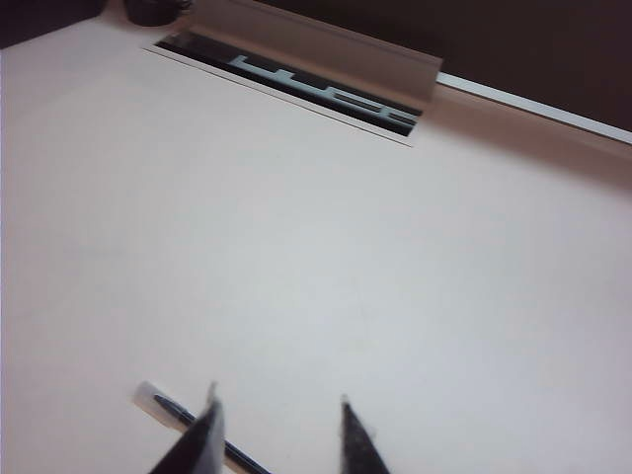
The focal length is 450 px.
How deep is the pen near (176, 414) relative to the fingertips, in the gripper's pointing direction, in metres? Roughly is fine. 0.13 m
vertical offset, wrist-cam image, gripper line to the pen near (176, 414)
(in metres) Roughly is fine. 0.17 m down
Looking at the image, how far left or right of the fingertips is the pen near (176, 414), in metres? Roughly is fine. 0.09 m to the left
